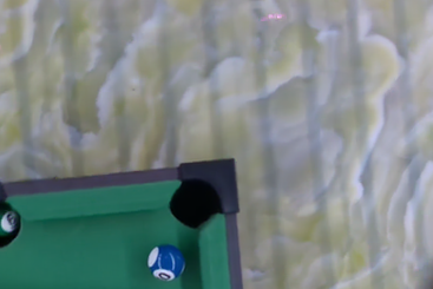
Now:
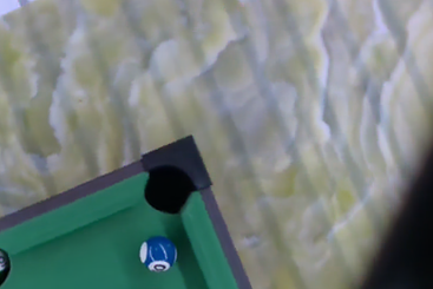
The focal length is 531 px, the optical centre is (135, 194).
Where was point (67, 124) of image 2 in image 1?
[113, 108]
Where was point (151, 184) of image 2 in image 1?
[180, 194]
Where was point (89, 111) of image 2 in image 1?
[138, 102]
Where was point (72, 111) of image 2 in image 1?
[122, 97]
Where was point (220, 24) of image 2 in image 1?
[291, 56]
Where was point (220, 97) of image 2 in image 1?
[268, 127]
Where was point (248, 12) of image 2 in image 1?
[321, 53]
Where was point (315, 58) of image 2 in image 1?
[371, 118]
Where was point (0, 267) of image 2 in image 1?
[9, 228]
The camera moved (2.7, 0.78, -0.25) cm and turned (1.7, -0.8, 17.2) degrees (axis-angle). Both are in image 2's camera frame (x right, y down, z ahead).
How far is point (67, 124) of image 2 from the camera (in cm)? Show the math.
Match in image 1: (113, 108)
Lens distortion: small
Without the rotation = (113, 108) rotated by (-1.7, 0.8, -17.2) degrees = (98, 133)
Disparity in x = 98 − 67 = 31 px
Pixels from centre = 98 − 135 = -37 px
Depth = (focal length × move right − pixels from centre × move ahead) / disparity = (531 × 2.7 − (-37) × (-0.25)) / 31 = (1433.7 − 9.25) / 31 = 1424.45 / 31 = 46.0 cm
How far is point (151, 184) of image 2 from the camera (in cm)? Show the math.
Match in image 1: (180, 194)
Lens distortion: small
Without the rotation = (180, 194) rotated by (-1.7, 0.8, -17.2) degrees = (188, 195)
Disparity in x = 188 − 151 = 37 px
Pixels from centre = 188 − 135 = 53 px
Depth = (focal length × move right − pixels from centre × move ahead) / disparity = (531 × 2.7 − 53 × (-0.25)) / 37 = (1433.7 − (-13.25)) / 37 = 1446.95 / 37 = 39.1 cm
